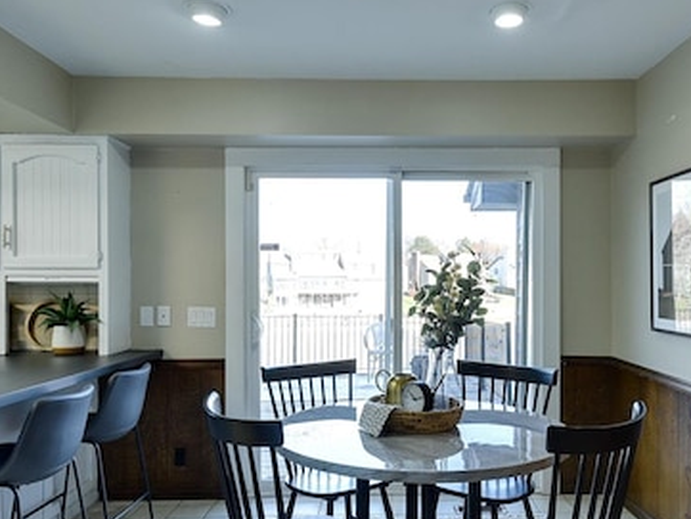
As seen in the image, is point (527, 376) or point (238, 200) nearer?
point (527, 376)

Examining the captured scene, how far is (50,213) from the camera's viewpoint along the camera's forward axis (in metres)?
3.54

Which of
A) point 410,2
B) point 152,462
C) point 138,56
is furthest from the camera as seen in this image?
point 152,462

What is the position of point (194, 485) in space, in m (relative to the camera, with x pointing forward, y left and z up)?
(3.74, 0.88, -1.33)

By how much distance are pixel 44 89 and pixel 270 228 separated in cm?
135

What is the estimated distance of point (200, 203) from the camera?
3.80 metres

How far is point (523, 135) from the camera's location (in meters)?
3.38

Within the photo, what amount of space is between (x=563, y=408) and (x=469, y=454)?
6.37 feet

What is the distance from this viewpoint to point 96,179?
11.6ft

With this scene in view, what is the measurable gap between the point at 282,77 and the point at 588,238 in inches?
78.5

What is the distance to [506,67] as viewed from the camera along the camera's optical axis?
125 inches

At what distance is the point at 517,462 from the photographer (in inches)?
69.8

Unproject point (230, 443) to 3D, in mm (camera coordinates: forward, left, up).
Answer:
(1796, 320, -523)

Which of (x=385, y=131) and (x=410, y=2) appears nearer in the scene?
(x=410, y=2)

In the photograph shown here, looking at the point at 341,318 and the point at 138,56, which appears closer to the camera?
the point at 138,56

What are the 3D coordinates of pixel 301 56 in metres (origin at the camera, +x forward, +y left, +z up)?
(3.12, 0.20, 0.99)

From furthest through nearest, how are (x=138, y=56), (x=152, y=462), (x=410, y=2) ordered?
(x=152, y=462) → (x=138, y=56) → (x=410, y=2)

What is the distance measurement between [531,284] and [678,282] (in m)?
1.03

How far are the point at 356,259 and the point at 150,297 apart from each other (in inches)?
48.6

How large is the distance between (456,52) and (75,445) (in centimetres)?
238

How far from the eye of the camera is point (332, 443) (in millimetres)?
2034

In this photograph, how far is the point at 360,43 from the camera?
2.92 meters

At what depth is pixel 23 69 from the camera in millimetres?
3073
